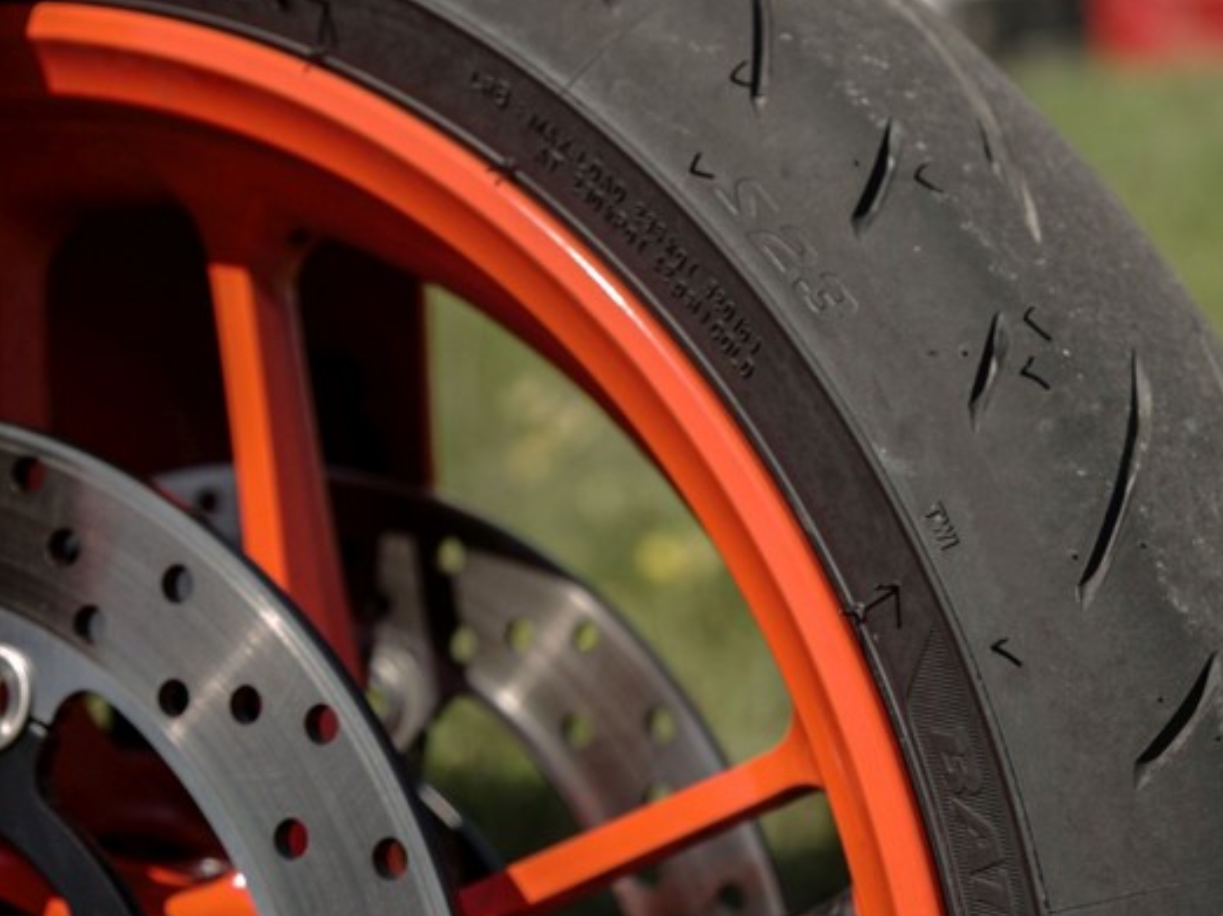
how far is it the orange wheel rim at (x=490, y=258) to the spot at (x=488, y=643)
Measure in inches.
I'd say 8.3 inches.
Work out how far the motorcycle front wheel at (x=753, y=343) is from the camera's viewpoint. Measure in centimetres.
I'd estimate 63.4 centimetres.
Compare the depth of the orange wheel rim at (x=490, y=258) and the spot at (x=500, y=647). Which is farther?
The spot at (x=500, y=647) is deeper.
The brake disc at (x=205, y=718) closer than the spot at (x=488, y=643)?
yes
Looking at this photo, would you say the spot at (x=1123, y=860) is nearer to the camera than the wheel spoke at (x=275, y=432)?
yes
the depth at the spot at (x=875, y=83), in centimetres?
The spot at (x=875, y=83) sits about 65.1 centimetres away.
